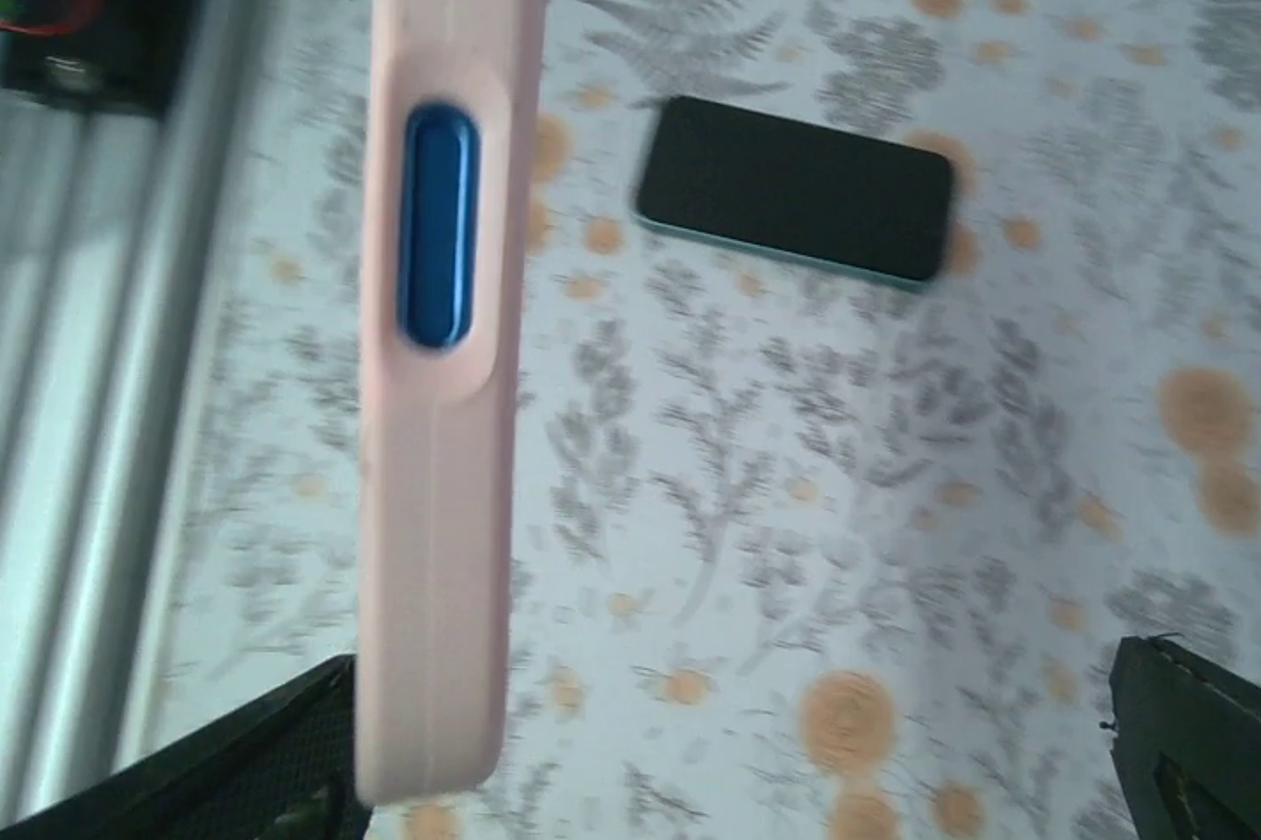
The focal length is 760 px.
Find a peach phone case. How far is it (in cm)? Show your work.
Position in the image: (459, 38)
Endpoints: (360, 392), (514, 399)
Apparent span = √((514 - 360)² + (399 - 392)²) = 154 px
Physical span ≈ 1.2 cm
Depth = focal length · physical span / apparent span = 760 · 1.2 / 154 = 5.9 cm
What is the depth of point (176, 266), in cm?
32.4
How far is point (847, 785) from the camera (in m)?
0.298
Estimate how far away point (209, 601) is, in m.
0.294
